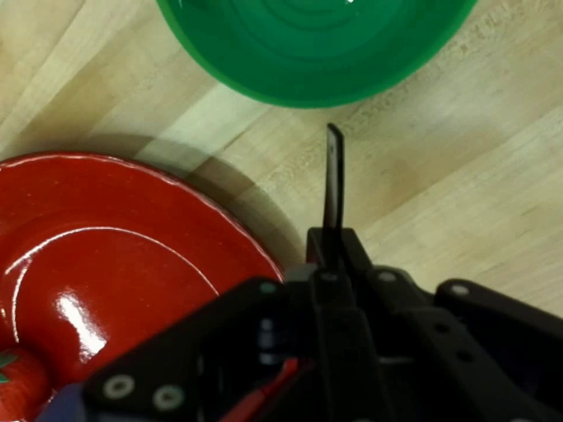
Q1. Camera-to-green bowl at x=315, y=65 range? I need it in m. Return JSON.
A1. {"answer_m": 0.195}

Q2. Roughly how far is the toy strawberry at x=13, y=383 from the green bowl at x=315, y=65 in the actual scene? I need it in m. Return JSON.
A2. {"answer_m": 0.260}

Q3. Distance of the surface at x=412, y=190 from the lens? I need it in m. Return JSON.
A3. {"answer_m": 0.224}

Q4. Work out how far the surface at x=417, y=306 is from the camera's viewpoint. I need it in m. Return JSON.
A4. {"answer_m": 0.109}

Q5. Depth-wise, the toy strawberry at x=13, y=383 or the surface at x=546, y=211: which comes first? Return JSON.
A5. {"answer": "surface at x=546, y=211"}

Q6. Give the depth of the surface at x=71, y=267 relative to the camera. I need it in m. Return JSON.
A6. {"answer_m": 0.258}

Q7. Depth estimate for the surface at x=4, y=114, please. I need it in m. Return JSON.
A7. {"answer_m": 0.238}

